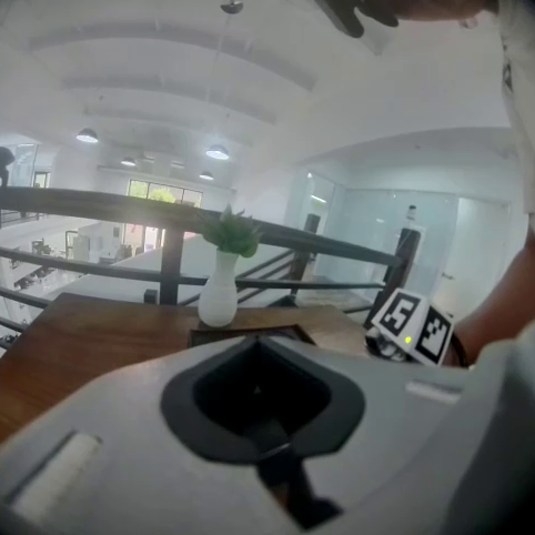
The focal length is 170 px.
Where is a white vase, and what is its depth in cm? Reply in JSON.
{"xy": [216, 302], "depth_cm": 38.6}
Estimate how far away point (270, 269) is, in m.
2.507
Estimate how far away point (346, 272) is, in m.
3.510
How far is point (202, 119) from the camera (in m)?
3.477
